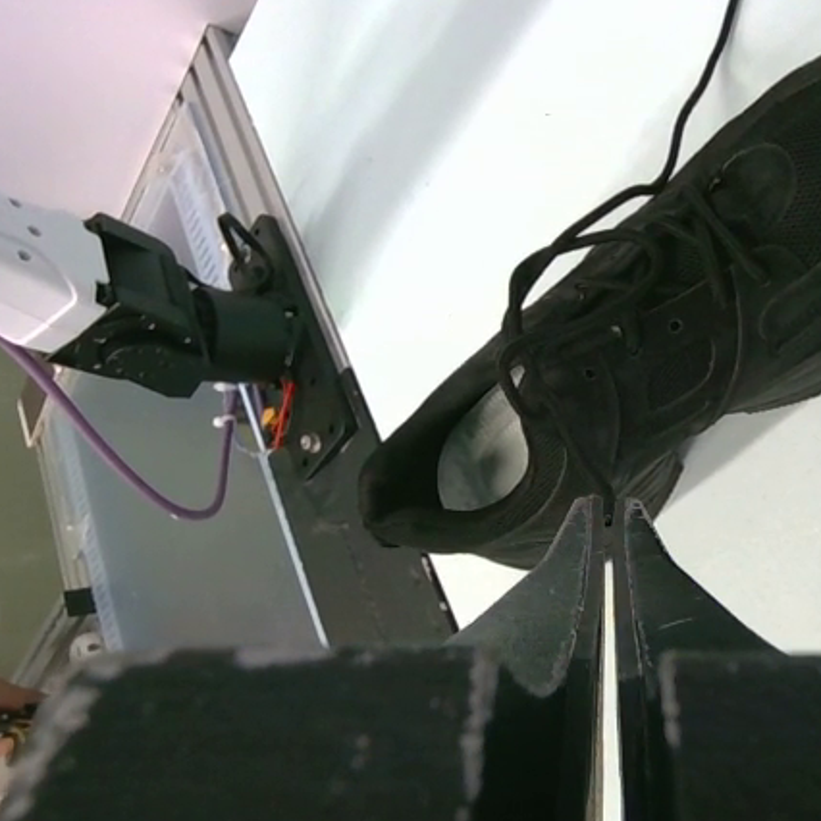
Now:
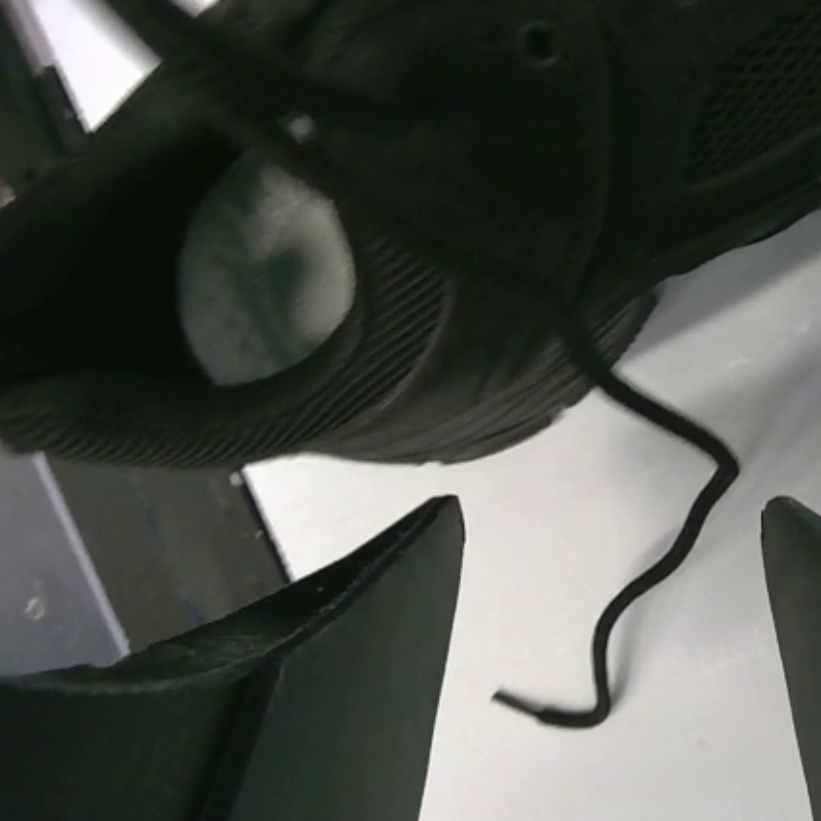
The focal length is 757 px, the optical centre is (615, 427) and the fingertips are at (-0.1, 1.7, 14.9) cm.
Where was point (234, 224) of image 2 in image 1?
[464, 443]
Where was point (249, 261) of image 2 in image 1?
[471, 461]
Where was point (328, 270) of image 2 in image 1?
[511, 461]
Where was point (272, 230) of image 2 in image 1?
[483, 445]
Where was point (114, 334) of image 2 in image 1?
[418, 494]
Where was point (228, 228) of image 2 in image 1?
[461, 445]
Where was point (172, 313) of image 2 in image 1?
[436, 487]
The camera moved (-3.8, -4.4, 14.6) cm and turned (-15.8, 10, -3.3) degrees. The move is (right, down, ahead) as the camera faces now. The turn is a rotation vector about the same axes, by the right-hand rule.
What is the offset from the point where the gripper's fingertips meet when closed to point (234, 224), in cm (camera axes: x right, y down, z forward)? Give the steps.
Match in image 1: (464, 443)
Lens distortion: small
Corrected for the turn = (464, 443) rotated by (15.8, -10, 3.3) degrees = (317, 211)
Disparity in x = 317 - 234 = 83 px
Pixels from centre = 317 - 615 = -298 px
Depth = (focal length * move right - pixels from centre * move ahead) / disparity = (757 * (-3.8) - (-298) * 14.6) / 83 = (-2876.6 - (-4350.8)) / 83 = 1474.2 / 83 = 17.8 cm
Right of the camera = (x - centre x) * depth / focal length = (234 - 615) * 17.8 / 757 = -9.0 cm
Down from the camera = (y - centre y) * depth / focal length = (224 - 427) * 17.8 / 757 = -4.8 cm
From the fingertips = (right, down, depth) - fingertips = (-9.0, -4.8, 17.8) - (-0.1, 1.7, 14.9) = (-8.9, -6.5, 2.9) cm
Would closing now pinch that exact spot? no
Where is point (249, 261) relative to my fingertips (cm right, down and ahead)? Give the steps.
Match in image 1: (471, 461)
Lens distortion: small
Corrected for the turn = (471, 461) rotated by (15.8, -10, 3.3) degrees = (325, 232)
Disparity in x = 325 - 249 = 76 px
Pixels from centre = 325 - 615 = -290 px
Depth = (focal length * move right - pixels from centre * move ahead) / disparity = (757 * (-3.8) - (-290) * 14.6) / 76 = (-2876.6 - (-4234)) / 76 = 1357.4 / 76 = 17.9 cm
Right of the camera = (x - centre x) * depth / focal length = (249 - 615) * 17.9 / 757 = -8.7 cm
Down from the camera = (y - centre y) * depth / focal length = (261 - 427) * 17.9 / 757 = -3.9 cm
From the fingertips = (right, down, depth) - fingertips = (-8.7, -3.9, 17.9) - (-0.1, 1.7, 14.9) = (-8.6, -5.6, 3.0) cm
Would closing now pinch that exact spot? no
